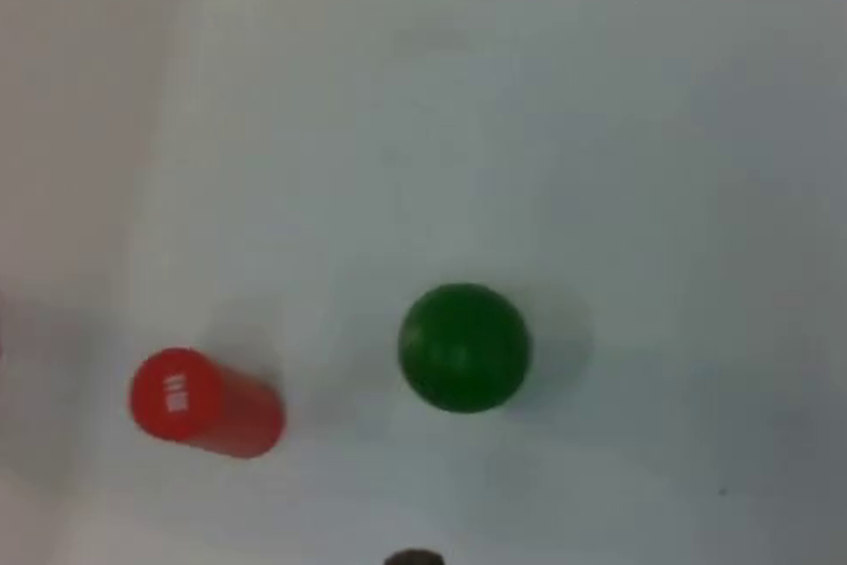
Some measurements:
- The green ball at (463, 348) width?
- My estimate is 4.4cm.
- If you measured straight from the red cylinder at (204, 404) to the green ball at (463, 348) with a ruler, what would you get?
- I'd say 8.1cm.
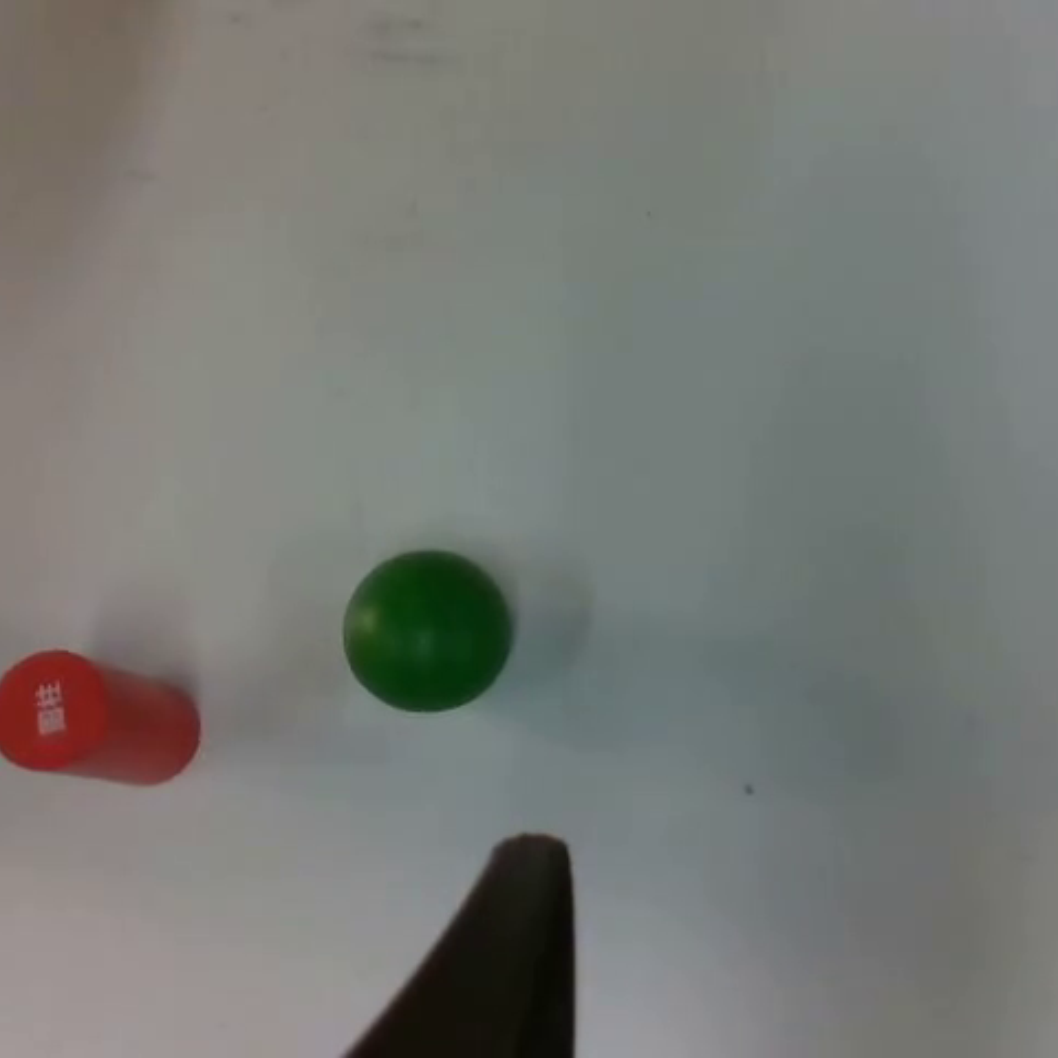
- If you measured straight from the cylinder at (93, 715) to the green ball at (428, 631) with a ruler, what would you get?
- I'd say 8.1cm.
